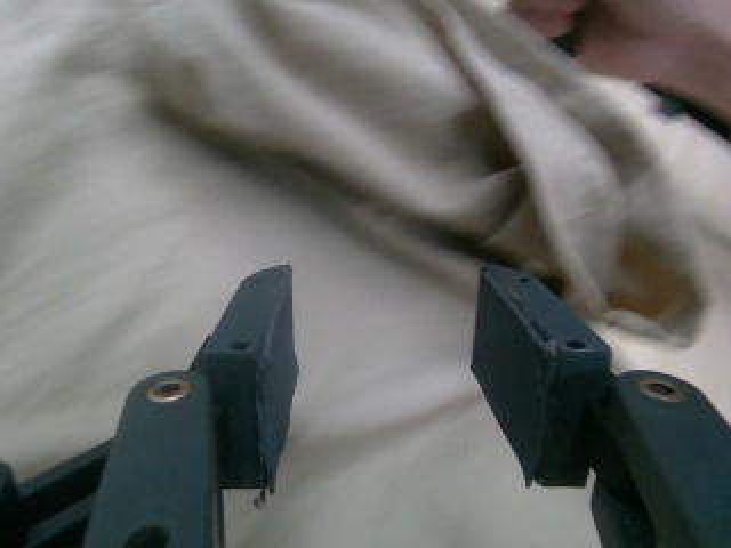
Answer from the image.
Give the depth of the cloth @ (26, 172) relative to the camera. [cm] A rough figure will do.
~16 centimetres
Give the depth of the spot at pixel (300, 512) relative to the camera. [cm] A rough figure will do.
~14 centimetres
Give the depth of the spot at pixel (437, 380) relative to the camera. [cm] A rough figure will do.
~18 centimetres
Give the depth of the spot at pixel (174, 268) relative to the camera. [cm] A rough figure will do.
~16 centimetres
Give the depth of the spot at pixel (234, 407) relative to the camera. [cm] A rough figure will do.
~7 centimetres
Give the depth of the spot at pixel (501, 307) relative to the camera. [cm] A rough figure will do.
~9 centimetres
